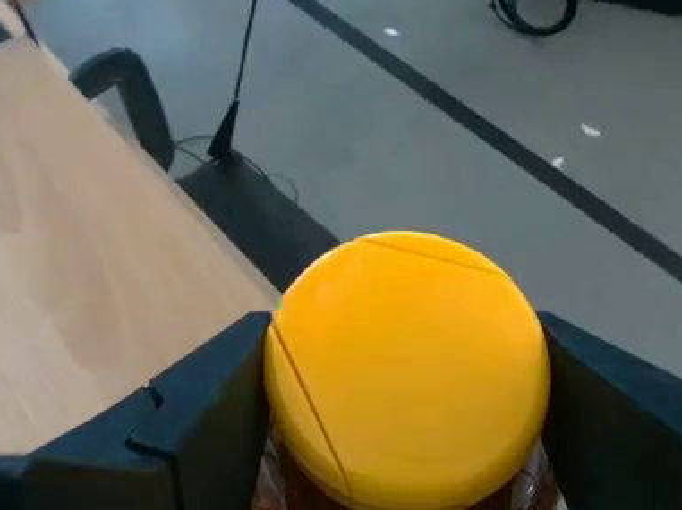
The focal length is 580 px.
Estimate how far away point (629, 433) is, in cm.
7.2
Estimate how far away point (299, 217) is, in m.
0.879
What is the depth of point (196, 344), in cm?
25.5
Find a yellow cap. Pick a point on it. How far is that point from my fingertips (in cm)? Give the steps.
Where the fingertips would meet: pixel (405, 333), depth ≈ 10.9 cm
Yellow cap: pixel (409, 365), depth ≈ 8.8 cm
Ahead = object depth - fingertip depth = 8.8 - 10.9 = -2.1 cm
Right of the fingertips ≈ -0.2 cm
Down from the fingertips ≈ 0.1 cm
Total distance = sqrt(ahead^2 + right^2 + down^2) = sqrt((-2.1)^2 + (-0.2)^2 + 0.1^2) = 2.1 cm
